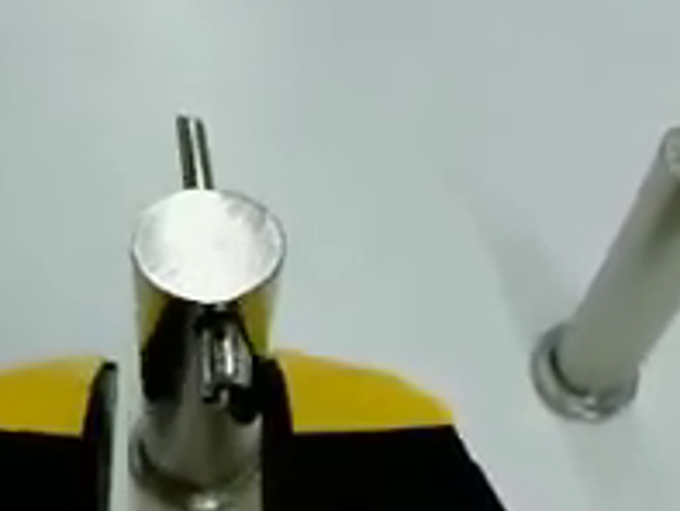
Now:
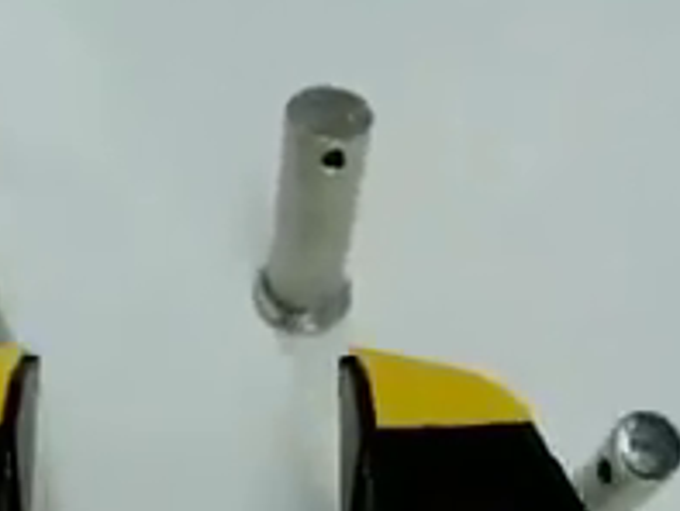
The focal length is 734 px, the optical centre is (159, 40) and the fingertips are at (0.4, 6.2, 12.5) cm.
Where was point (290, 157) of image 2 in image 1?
[646, 209]
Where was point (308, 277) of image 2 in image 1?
[614, 355]
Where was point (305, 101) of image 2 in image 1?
out of view
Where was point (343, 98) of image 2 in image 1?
out of view
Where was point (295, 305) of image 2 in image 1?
[579, 385]
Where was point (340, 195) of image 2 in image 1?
out of view
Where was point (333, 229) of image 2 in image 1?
[667, 302]
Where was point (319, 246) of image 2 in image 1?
[643, 321]
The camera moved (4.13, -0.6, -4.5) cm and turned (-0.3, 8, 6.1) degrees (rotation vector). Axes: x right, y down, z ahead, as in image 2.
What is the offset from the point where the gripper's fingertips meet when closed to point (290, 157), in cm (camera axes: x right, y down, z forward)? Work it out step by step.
Match in image 1: (646, 209)
Lens distortion: too large to triangulate
Depth by eye ≈ 15.8 cm
Right of the camera = (x − centre x) × depth / focal length = (290 − 159) × 15.8 / 734 = 2.8 cm
Down from the camera = (y − centre y) × depth / focal length = (157 − 40) × 15.8 / 734 = 2.5 cm
From the fingertips = (right, down, depth) − fingertips = (2.8, 2.5, 15.8) − (0.4, 6.2, 12.5) = (2.4, -3.7, 3.3) cm
Between the fingers? no
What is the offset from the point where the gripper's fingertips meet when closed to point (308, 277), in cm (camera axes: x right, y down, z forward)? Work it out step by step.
Match in image 1: (614, 355)
Lens distortion: too large to triangulate
Depth by eye ≈ 17.1 cm
Right of the camera ≈ 3.7 cm
Down from the camera ≈ 5.8 cm
From the fingertips = (right, down, depth) − fingertips = (3.7, 5.8, 17.1) − (0.4, 6.2, 12.5) = (3.3, -0.4, 4.6) cm
Between the fingers? no
